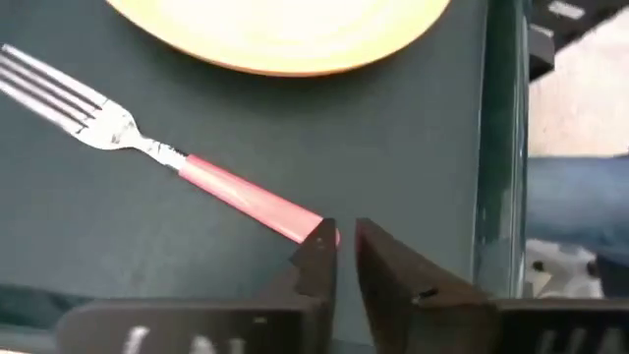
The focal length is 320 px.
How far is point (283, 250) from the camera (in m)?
0.175
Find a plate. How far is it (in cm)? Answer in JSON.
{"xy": [267, 37], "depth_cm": 19.6}
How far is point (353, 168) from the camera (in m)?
0.192
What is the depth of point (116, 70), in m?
0.180
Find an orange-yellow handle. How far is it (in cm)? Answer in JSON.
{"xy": [280, 214], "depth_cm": 17.2}
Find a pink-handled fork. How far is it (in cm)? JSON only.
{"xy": [92, 118], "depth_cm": 17.0}
